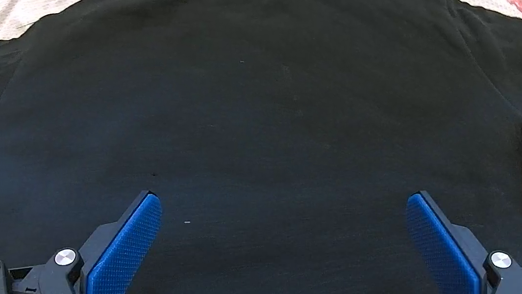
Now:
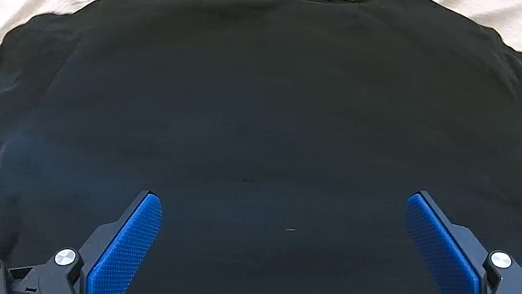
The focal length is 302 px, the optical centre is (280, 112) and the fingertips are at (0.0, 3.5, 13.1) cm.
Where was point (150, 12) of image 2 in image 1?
[78, 24]
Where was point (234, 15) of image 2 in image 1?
[147, 14]
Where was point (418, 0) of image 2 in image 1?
out of view
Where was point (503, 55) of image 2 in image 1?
[454, 11]
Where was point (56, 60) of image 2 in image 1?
[2, 82]
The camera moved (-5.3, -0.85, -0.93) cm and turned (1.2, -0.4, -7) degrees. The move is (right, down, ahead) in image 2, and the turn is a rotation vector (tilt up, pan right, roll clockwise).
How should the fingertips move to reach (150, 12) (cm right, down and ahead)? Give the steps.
Match in image 1: (78, 24)
Lens distortion: too large to triangulate
Depth ~ 20.5 cm
Right of the camera ~ -9.9 cm
Down from the camera ~ -7.6 cm
From the fingertips = (right, down, depth) - fingertips = (-9.9, -7.6, 20.5) - (0.0, 3.5, 13.1) = (-9.9, -11.1, 7.4) cm
If I closed now, would that point be between the fingertips? no
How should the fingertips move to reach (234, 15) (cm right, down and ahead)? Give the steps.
Match in image 1: (147, 14)
Lens distortion: too large to triangulate
Depth ~ 20.8 cm
Right of the camera ~ -3.4 cm
Down from the camera ~ -7.0 cm
From the fingertips = (right, down, depth) - fingertips = (-3.4, -7.0, 20.8) - (0.0, 3.5, 13.1) = (-3.4, -10.5, 7.7) cm
If I closed now, would that point be between the fingertips? no
